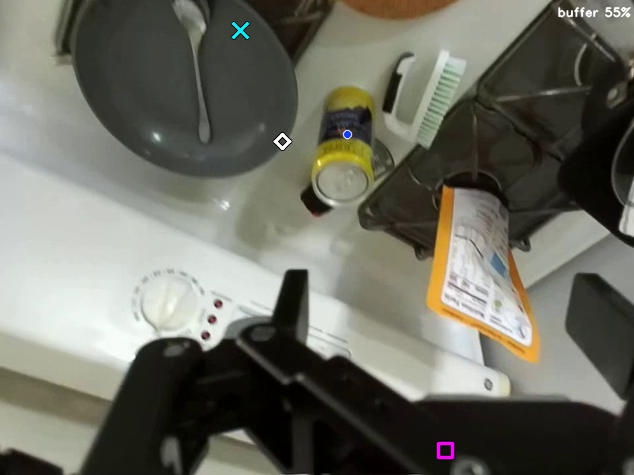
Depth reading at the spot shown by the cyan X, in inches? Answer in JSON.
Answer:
{"result_in": 17.0}
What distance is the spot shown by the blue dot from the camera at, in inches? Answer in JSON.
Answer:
{"result_in": 17.7}
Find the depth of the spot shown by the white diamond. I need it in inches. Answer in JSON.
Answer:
{"result_in": 19.1}
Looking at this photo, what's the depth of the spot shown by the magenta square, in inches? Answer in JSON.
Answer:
{"result_in": 2.8}
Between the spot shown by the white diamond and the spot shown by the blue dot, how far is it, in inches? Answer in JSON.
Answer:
{"result_in": 2.8}
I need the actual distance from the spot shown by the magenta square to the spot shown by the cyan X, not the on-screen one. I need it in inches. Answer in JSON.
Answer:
{"result_in": 16.9}
